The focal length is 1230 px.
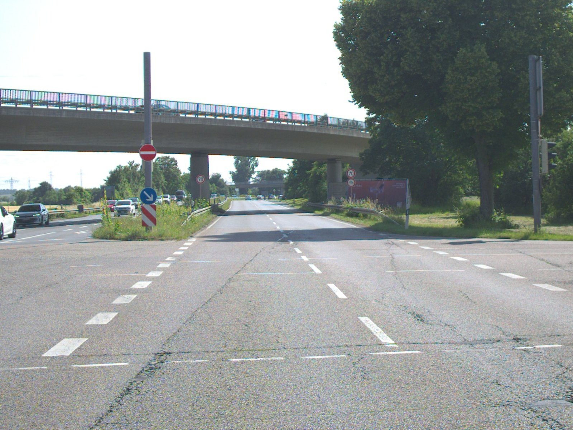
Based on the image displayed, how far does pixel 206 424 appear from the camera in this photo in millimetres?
8151

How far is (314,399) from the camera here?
930 cm

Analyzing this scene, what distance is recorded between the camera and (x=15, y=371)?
10.5 metres

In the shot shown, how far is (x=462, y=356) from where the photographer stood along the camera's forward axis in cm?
1164

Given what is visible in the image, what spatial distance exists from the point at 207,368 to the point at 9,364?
184cm

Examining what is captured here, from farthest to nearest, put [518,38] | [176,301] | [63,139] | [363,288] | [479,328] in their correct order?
[63,139], [518,38], [363,288], [176,301], [479,328]

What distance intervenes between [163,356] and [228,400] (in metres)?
2.59

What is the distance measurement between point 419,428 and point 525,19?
45.0 meters

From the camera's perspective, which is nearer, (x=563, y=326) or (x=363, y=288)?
(x=563, y=326)

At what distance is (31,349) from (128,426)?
13.6 feet

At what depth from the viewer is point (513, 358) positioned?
11546mm

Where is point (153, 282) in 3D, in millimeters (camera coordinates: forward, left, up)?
(21518, 2335, -1180)

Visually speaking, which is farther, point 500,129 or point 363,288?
point 500,129

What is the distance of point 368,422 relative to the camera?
326 inches

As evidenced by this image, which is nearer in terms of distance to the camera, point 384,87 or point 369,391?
point 369,391

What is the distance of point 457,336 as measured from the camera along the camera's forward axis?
13391 mm

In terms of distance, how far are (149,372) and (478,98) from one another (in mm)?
40784

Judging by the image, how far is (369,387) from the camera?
32.3 ft

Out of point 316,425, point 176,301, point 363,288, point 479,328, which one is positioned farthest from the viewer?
point 363,288

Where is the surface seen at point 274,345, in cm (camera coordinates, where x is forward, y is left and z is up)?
(1236, 12, -130)

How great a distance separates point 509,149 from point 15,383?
46.7 metres

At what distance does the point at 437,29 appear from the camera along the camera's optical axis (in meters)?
54.8

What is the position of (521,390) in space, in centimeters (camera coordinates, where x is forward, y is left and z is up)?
(976, -186, -138)
